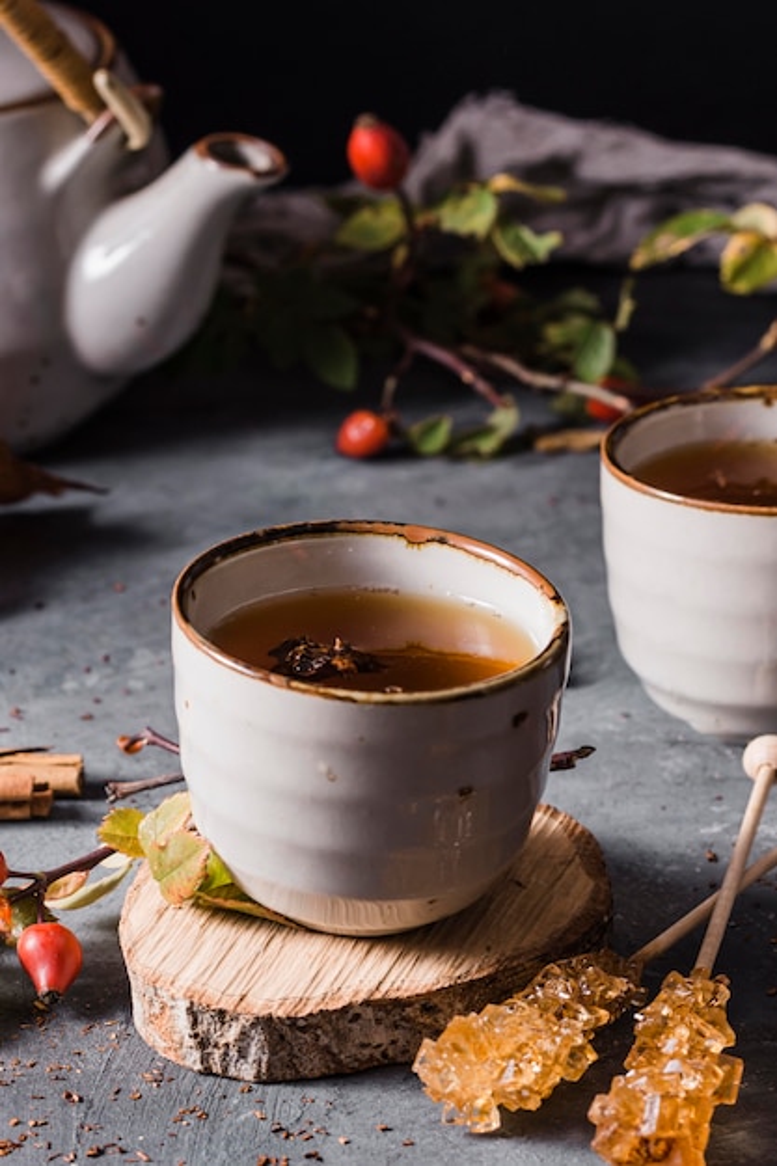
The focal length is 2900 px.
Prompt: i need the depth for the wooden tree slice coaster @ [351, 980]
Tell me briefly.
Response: Somewhere near 23.8 inches.

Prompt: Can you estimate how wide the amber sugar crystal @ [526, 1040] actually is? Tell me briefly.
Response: Something like 0.8 inches.

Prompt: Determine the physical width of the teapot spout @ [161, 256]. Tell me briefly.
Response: 1.7 inches or so.

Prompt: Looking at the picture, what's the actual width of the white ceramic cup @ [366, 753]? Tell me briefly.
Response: That'd be about 3.3 inches.

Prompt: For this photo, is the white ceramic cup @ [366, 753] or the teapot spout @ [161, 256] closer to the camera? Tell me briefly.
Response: It's the white ceramic cup.

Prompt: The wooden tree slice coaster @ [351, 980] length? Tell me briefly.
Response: It measures roughly 4.0 inches.

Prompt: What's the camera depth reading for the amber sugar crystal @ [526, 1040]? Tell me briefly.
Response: Somewhere near 23.1 inches.

